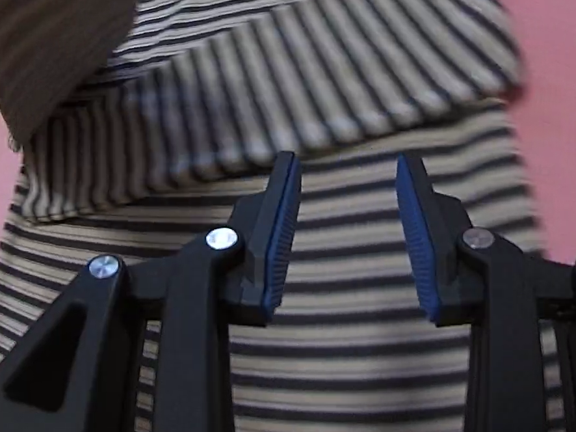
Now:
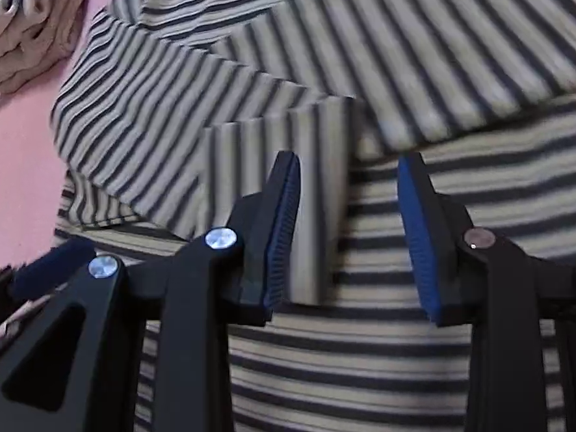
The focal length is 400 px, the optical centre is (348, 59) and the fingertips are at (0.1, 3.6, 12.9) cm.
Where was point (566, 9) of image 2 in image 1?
[489, 32]
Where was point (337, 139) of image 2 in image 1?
[292, 137]
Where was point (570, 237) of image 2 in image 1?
[496, 209]
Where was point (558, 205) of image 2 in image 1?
[483, 184]
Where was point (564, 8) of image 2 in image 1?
[488, 32]
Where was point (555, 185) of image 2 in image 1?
[480, 169]
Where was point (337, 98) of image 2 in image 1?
[290, 102]
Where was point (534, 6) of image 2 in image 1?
[461, 30]
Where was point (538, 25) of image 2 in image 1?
[465, 45]
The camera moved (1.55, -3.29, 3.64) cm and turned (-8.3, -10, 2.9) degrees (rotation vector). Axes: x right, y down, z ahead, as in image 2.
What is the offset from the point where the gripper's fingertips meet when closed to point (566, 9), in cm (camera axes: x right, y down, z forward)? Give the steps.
In image 1: (489, 32)
Lens distortion: large, but it has little effect on this depth
With the camera's turn undone = (489, 32) rotated by (8.3, 10, -2.9) degrees = (575, -42)
Disparity in y = -42 - 9 = -51 px
Pixels from centre = -42 - 59 = -101 px
Depth = (focal length × move down - pixels from centre × move ahead) / disparity = (400 × (-3.29) - (-101) × 3.64) / (-51) = (-1316 - (-367.64)) / (-51) = -948.36 / (-51) = 18.6 cm
Right of the camera ≈ 11.4 cm
Down from the camera ≈ -2.6 cm
Offset = (right, down, depth) - fingertips = (11.4, -2.6, 18.6) - (0.1, 3.6, 12.9) = (11.3, -6.2, 5.7) cm
Is that point where the fingertips would close? no
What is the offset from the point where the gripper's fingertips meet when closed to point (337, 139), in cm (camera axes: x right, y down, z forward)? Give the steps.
In image 1: (292, 137)
Lens distortion: small
With the camera's turn undone = (292, 137) rotated by (8.3, 10, -2.9) degrees = (365, 78)
Disparity in y = 78 - 139 = -61 px
Pixels from centre = 78 - 59 = 19 px
Depth = (focal length × move down - pixels from centre × move ahead) / disparity = (400 × (-3.29) - 19 × 3.64) / (-61) = (-1316 - 69.16) / (-61) = -1385.16 / (-61) = 22.7 cm
Right of the camera = (x - centre x) × depth / focal length = (337 - 348) × 22.7 / 400 = -0.6 cm
Down from the camera = (y - centre y) × depth / focal length = (139 - 59) × 22.7 / 400 = 4.5 cm
Offset = (right, down, depth) - fingertips = (-0.6, 4.5, 22.7) - (0.1, 3.6, 12.9) = (-0.7, 0.9, 9.8) cm
Is that point where the fingertips would close? no
